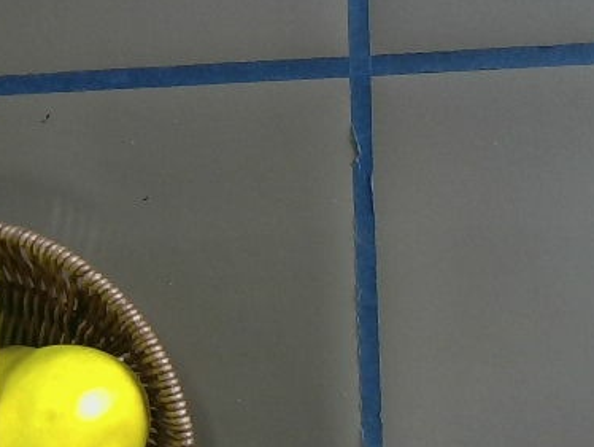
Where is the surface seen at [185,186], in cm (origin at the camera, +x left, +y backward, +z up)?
(5.5, -36.9, 1.8)

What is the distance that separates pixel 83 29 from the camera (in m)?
0.38

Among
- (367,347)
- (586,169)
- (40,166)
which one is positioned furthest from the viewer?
(40,166)

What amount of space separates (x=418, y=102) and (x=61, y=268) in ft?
0.60

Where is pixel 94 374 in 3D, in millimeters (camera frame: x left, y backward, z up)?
(85, -320, -64)

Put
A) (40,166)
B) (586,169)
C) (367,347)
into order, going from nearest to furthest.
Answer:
1. (586,169)
2. (367,347)
3. (40,166)

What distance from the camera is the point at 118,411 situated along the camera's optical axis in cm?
32.0

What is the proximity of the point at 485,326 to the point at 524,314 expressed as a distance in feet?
0.07

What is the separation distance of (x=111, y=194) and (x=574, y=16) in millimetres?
240

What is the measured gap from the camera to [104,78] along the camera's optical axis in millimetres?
375

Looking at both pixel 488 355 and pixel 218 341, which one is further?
pixel 218 341

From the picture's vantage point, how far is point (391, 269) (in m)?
0.35

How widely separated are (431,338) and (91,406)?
0.509 feet

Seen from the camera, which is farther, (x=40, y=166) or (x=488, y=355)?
(x=40, y=166)

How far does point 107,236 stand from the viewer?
14.84 inches

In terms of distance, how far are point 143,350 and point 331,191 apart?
4.45 inches

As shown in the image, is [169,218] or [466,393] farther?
[169,218]

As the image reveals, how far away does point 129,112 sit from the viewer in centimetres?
37.3

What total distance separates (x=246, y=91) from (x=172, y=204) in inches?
2.63

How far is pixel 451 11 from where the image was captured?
1.125 ft

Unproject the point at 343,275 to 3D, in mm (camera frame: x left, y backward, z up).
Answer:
(-23, -357, -26)

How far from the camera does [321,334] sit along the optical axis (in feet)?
1.18

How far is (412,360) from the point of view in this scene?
352mm
